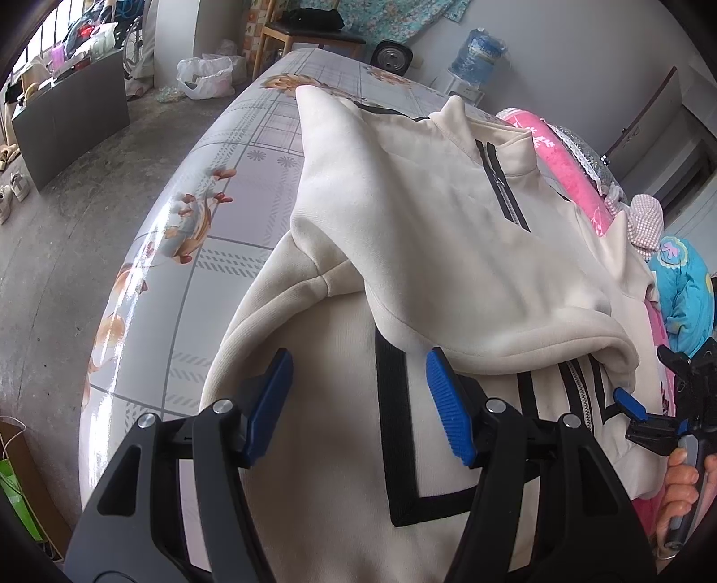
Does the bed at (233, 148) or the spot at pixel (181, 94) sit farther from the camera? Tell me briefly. The spot at pixel (181, 94) is deeper.
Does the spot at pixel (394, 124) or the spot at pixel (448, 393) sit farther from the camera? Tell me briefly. The spot at pixel (394, 124) is deeper.
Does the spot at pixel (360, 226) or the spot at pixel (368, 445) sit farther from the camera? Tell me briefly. The spot at pixel (360, 226) is deeper.
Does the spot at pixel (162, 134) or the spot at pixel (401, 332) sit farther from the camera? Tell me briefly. The spot at pixel (162, 134) is deeper.
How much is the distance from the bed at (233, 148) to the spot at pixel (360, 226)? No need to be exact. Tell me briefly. About 136 millimeters.
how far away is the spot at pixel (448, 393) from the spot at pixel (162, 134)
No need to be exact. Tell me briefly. That's roughly 1283 millimeters.
